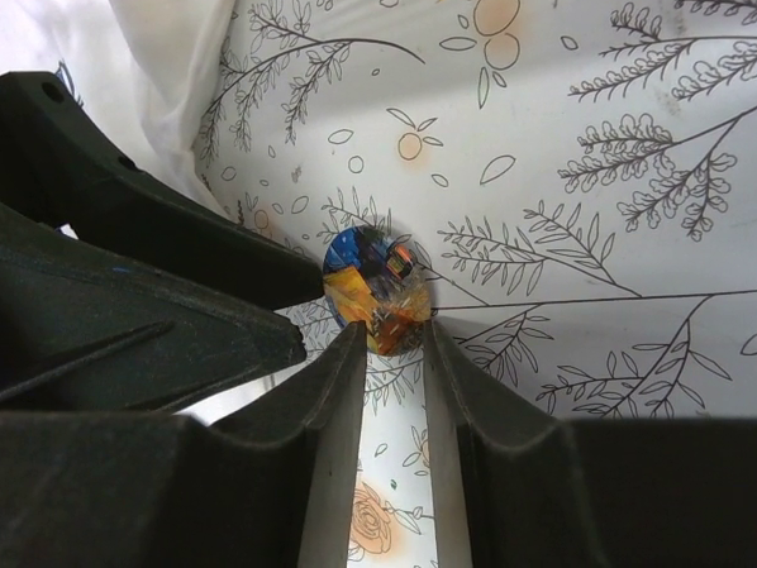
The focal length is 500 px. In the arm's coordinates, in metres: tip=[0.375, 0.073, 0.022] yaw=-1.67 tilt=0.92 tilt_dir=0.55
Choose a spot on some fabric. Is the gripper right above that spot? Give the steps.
Fabric: at (571, 132)
Going straight down, the gripper lands at: (404, 330)
Gap right in the picture ≈ 0.047 m
Gap up in the picture ≈ 0.057 m
Picture right, in the arm's axes = (cos(yaw), sin(yaw)) = (cos(-1.67), sin(-1.67)) = (-0.099, -0.995)
Picture up, in the arm's axes = (-sin(yaw), cos(yaw)) = (0.995, -0.099)
Move = gap right * picture right + gap up * picture up = 0.047 * (-0.099, -0.995) + 0.057 * (0.995, -0.099) = (0.052, -0.052) m
Goal = tip + move = (0.375, 0.073) + (0.052, -0.052) = (0.427, 0.021) m
Distance to move = sqrt(0.052^2 + (-0.052)^2) = 0.074 m
Lined up (within 0.02 m)? 0.074 >= 0.02, so no
